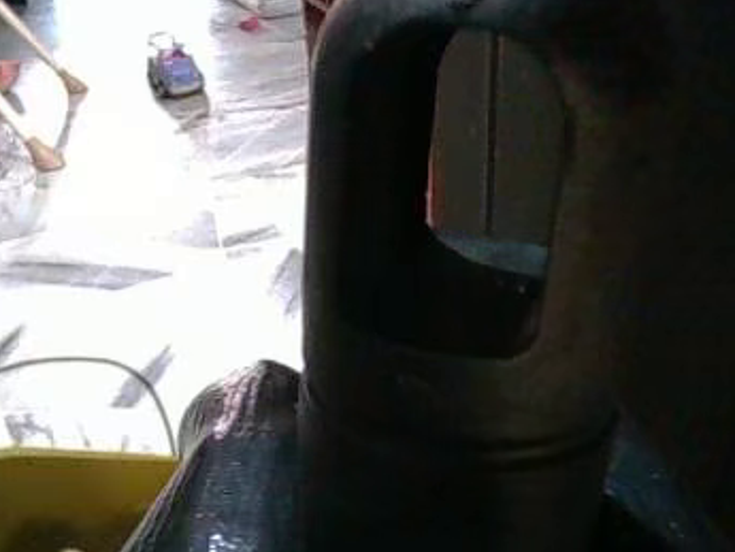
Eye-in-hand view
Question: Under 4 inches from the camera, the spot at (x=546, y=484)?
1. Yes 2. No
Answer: 1.

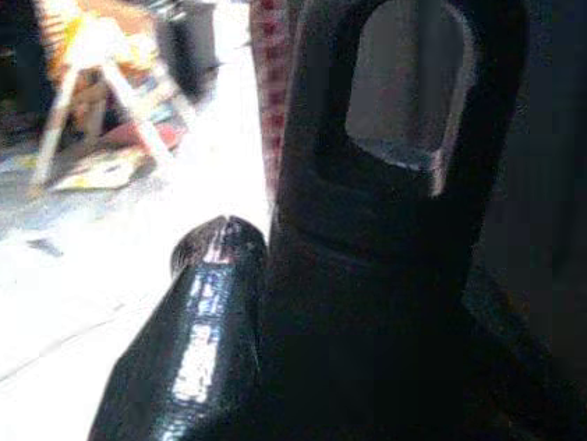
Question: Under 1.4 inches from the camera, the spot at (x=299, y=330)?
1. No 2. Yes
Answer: 1.

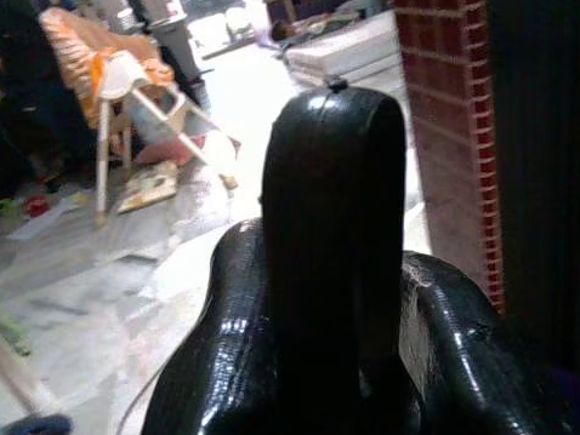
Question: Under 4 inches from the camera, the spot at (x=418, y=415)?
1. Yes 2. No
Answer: 1.

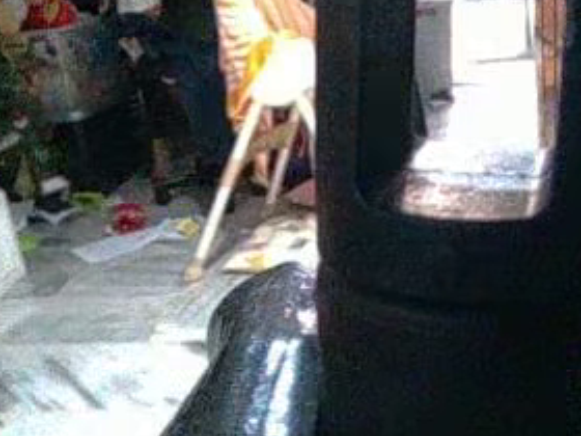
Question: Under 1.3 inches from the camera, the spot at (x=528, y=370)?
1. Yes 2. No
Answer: 2.

